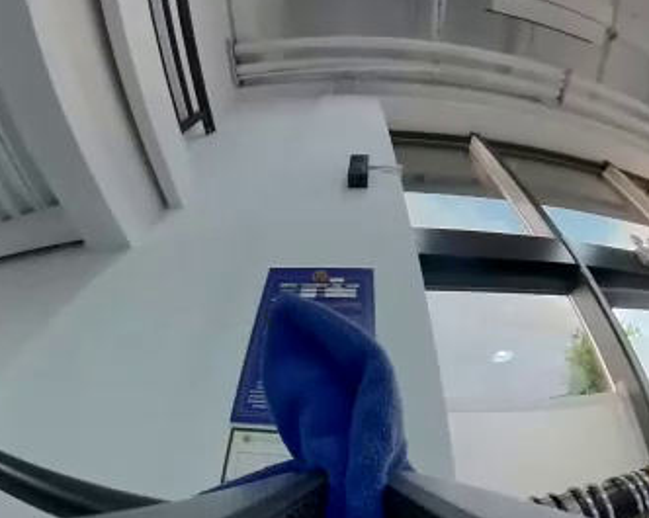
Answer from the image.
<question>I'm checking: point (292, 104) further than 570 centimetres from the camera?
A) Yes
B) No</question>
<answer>B</answer>
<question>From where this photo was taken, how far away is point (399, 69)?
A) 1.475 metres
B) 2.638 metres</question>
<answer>B</answer>
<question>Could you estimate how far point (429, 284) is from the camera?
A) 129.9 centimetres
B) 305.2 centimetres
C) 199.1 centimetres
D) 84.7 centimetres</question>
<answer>A</answer>
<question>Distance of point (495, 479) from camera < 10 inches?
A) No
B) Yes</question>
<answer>A</answer>
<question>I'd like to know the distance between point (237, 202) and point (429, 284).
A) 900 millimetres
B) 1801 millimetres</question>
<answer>A</answer>
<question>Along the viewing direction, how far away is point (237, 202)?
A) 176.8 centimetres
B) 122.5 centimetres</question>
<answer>B</answer>
